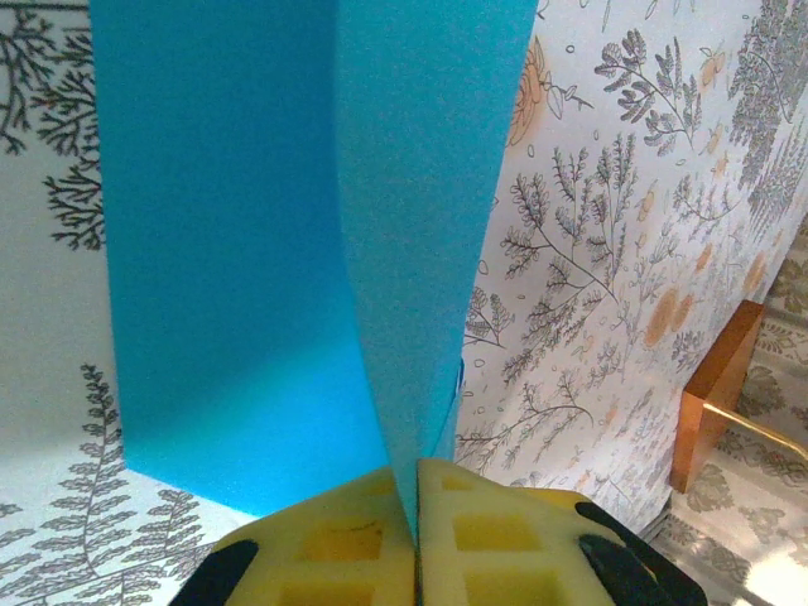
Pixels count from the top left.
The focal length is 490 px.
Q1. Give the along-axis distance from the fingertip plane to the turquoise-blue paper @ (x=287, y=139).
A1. 22 mm

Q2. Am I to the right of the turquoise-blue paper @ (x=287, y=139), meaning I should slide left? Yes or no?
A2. yes

